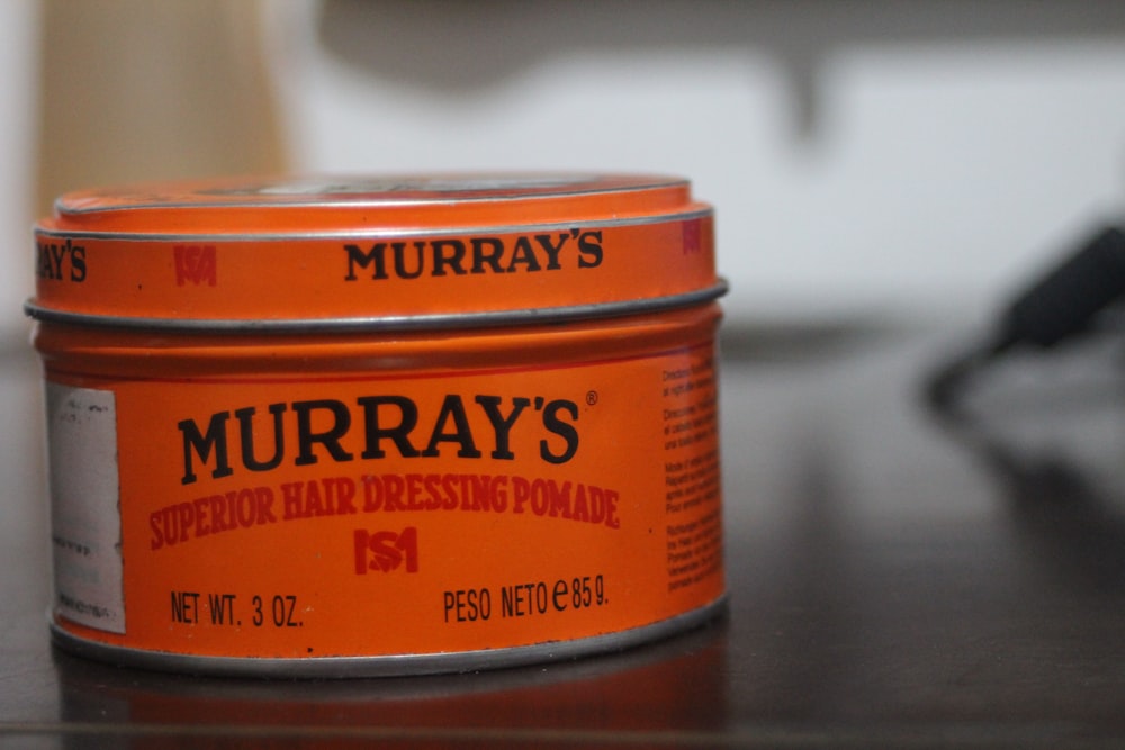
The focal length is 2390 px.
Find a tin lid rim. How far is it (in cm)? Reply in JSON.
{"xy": [366, 232], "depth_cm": 24.2}
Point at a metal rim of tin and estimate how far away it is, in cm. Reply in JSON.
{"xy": [384, 324], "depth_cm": 24.1}
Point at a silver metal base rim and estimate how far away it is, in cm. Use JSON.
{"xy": [381, 662], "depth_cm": 24.6}
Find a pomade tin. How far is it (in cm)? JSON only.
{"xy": [379, 422], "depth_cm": 24.4}
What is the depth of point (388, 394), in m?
0.243
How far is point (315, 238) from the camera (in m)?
0.242
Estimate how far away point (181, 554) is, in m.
0.249
